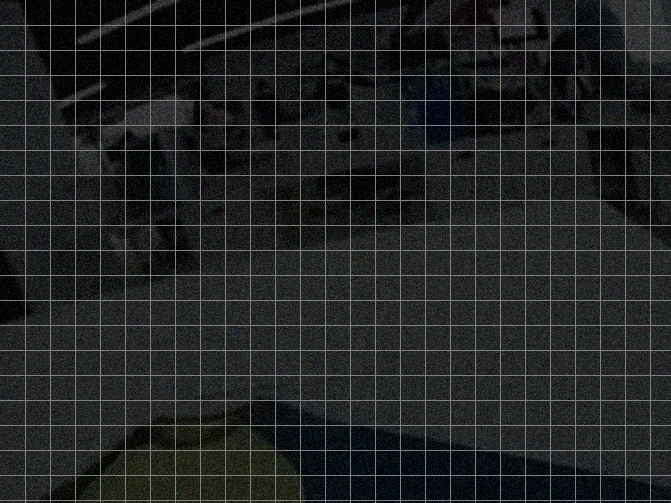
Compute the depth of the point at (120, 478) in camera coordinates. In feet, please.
Somewhere near 1.7 ft.
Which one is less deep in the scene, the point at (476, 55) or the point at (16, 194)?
That's the point at (16, 194).
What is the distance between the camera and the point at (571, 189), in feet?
It's 7.8 ft away.
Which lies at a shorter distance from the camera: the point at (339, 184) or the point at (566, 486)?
The point at (566, 486), it seems.
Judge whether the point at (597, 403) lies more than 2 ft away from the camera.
no
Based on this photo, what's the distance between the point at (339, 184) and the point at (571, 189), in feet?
Best guess: 9.5 ft.
